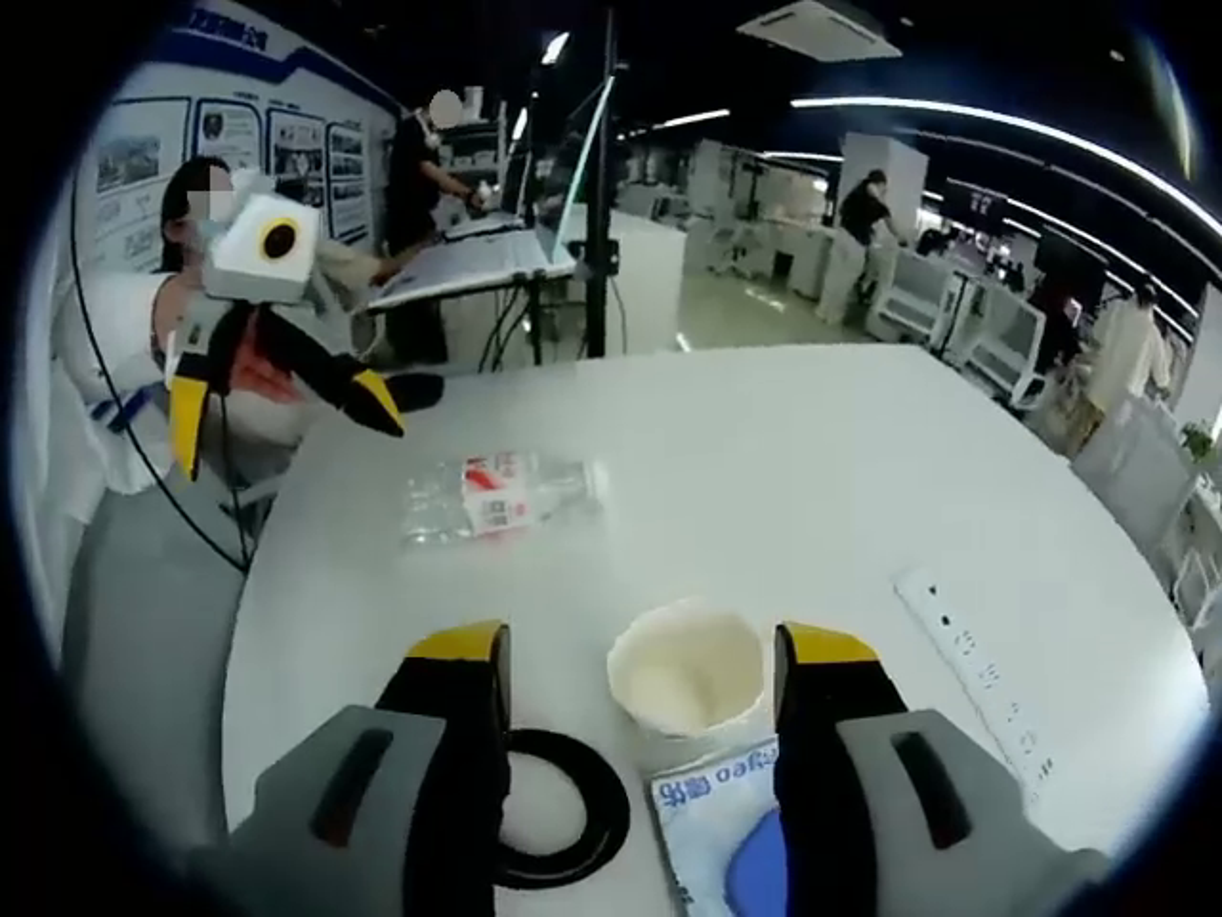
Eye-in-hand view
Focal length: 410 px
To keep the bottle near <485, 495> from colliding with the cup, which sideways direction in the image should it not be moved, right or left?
Right
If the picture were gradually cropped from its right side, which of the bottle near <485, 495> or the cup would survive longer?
The bottle
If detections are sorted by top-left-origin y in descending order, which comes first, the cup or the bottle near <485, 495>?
The cup
